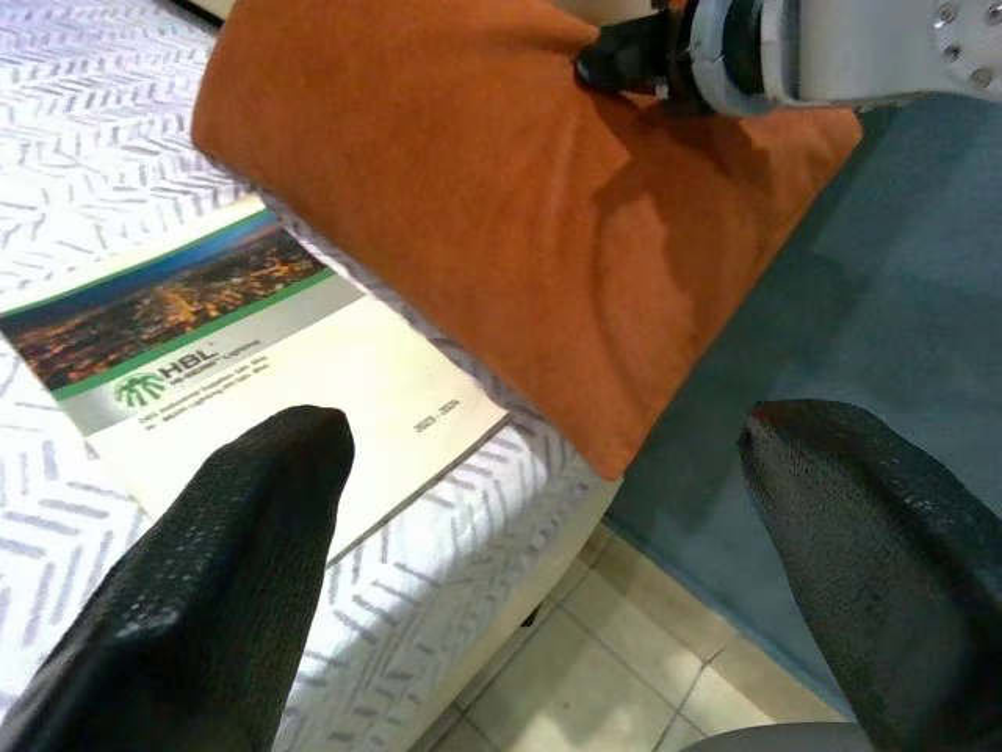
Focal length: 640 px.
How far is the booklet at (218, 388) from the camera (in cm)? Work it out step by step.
Physical size ~ 19.8 cm
Endpoints: (117, 475), (345, 281)
Size in pixels = sqrt((345 - 117)**2 + (475 - 281)**2) = 299 px
Distance from the camera = focal length * physical size / size in pixels = 640 * 19.8 / 299 = 42.4 cm
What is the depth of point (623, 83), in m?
0.342
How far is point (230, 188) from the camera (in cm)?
51.9
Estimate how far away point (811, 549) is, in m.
0.083
